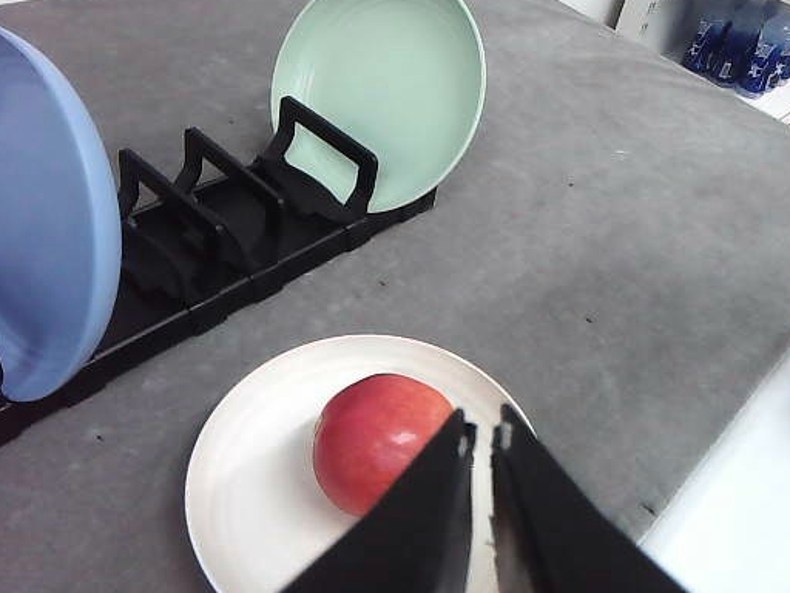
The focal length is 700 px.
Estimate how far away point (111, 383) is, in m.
0.434
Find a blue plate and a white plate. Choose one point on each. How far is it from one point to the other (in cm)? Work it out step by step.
Blue plate: at (42, 192), depth ≈ 36.3 cm
White plate: at (263, 519), depth ≈ 38.5 cm
Difference across the image ≈ 20.6 cm
Depth difference = 38.5 - 36.3 = 2.2 cm
Total distance = √(difference across the image² + depth difference²) = √(20.6² + 2.2²) = 20.7 cm
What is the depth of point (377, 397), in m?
0.387
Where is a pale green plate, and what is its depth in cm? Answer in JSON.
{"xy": [381, 53], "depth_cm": 59.6}
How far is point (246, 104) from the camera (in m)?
0.685
